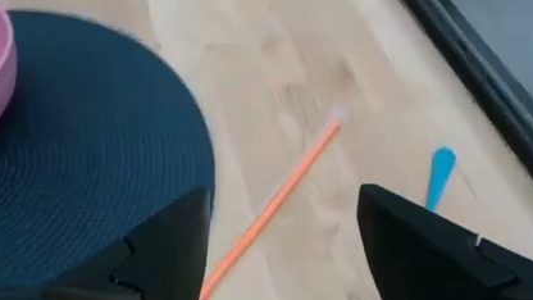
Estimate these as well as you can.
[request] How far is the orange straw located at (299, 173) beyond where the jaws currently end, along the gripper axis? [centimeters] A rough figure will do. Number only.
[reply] 21
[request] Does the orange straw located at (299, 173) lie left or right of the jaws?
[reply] right
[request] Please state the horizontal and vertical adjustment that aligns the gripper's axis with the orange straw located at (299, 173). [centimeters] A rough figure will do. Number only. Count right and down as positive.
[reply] 4, 10
